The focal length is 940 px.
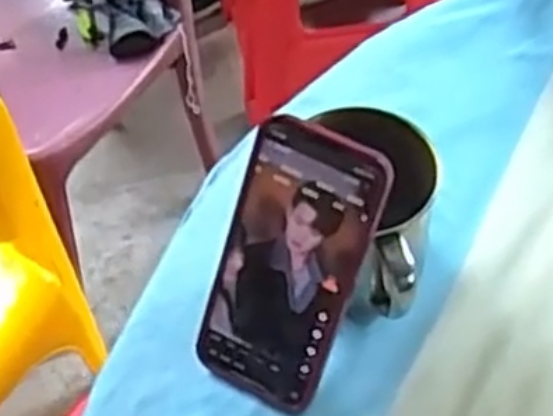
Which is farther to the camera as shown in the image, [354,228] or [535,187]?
[535,187]

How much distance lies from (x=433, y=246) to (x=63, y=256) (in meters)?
0.694

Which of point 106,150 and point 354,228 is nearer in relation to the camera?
point 354,228

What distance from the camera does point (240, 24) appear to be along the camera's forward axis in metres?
2.057

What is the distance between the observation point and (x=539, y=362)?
0.562m

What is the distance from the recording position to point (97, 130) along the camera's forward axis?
4.178 feet

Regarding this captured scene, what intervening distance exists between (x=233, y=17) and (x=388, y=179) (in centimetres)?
163.5

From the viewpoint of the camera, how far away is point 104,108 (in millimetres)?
1279

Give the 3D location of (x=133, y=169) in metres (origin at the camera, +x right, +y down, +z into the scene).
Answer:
(-0.277, -0.074, 1.843)

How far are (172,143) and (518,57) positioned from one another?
1200 millimetres

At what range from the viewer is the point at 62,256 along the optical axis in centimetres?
118.7

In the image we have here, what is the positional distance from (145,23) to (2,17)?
23.3cm

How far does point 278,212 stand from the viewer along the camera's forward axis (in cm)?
51.5

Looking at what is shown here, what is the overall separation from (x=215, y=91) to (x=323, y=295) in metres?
1.641

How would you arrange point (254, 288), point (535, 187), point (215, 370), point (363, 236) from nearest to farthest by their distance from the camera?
point (363, 236), point (215, 370), point (535, 187), point (254, 288)

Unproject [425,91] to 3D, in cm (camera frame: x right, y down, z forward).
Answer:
(11.2, -8.8, 71.0)

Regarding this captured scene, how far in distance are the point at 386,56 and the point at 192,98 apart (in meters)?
0.829

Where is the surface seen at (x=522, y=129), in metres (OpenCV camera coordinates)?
(0.178, -0.057, 0.673)

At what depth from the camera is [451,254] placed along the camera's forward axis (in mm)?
607

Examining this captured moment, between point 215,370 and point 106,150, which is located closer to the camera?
point 215,370

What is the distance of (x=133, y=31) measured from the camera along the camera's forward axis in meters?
1.327

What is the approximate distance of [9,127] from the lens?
1103 millimetres

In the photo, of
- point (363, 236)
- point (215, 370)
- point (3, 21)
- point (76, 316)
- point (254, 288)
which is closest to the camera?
point (363, 236)
